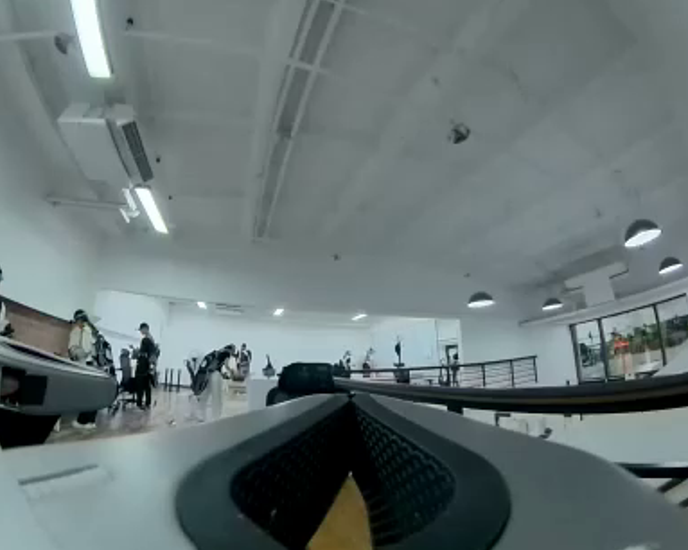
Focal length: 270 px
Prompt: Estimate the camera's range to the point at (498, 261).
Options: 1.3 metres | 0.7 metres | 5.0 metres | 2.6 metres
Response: 5.0 metres

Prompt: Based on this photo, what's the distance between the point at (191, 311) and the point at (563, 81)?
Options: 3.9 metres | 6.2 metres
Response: 6.2 metres

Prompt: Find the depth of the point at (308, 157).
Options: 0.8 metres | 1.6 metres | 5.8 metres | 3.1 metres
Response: 3.1 metres

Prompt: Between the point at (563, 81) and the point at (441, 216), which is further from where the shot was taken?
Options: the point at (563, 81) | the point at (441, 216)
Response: the point at (441, 216)

